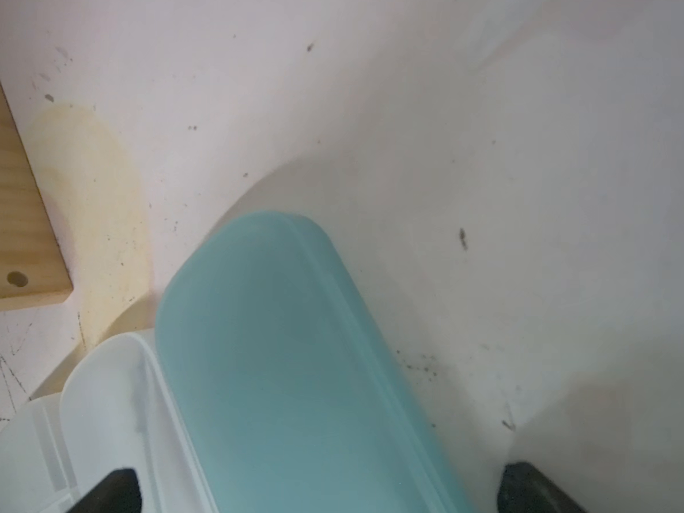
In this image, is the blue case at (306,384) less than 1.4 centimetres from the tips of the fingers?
No.
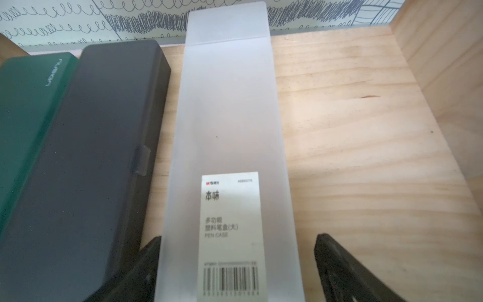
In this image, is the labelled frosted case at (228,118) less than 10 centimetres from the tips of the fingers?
Yes.
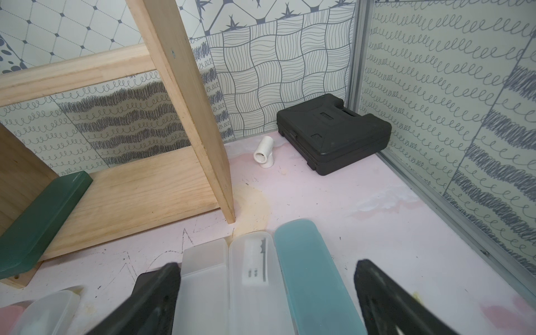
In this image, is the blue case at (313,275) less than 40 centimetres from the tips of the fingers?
Yes.
